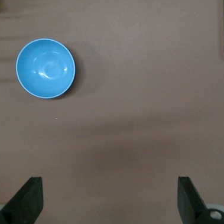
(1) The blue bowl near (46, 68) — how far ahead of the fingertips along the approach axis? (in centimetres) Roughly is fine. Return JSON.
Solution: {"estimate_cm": 40}
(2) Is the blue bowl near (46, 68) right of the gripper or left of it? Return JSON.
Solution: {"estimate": "left"}
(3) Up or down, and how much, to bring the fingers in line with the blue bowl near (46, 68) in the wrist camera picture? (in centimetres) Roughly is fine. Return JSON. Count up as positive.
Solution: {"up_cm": 9}
